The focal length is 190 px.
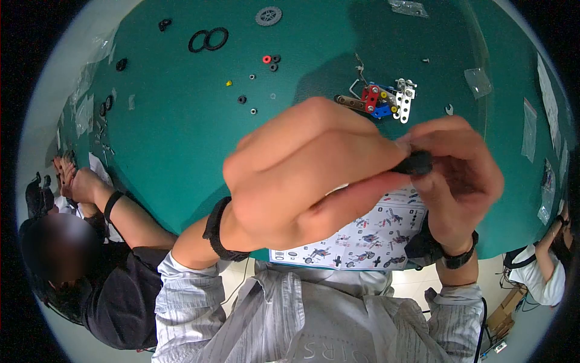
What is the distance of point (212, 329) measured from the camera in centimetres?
19.5

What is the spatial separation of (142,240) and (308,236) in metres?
0.370

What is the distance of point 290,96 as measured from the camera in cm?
19.7

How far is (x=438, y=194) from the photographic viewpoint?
9.0 centimetres

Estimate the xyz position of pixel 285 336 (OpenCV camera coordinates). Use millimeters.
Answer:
(-20, 196, 201)

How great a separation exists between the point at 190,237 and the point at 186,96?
210mm

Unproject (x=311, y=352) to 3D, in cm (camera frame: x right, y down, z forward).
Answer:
(1.4, 20.1, 17.2)

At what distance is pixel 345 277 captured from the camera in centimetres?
36.7

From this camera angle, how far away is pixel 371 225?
9.43 inches

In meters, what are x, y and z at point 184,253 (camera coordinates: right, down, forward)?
(-0.169, 0.088, 0.224)

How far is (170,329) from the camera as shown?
0.151 metres

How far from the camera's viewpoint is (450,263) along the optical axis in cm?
16.8

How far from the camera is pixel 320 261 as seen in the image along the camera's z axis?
27.9cm

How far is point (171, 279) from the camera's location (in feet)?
0.698

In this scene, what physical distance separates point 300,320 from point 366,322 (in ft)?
0.359
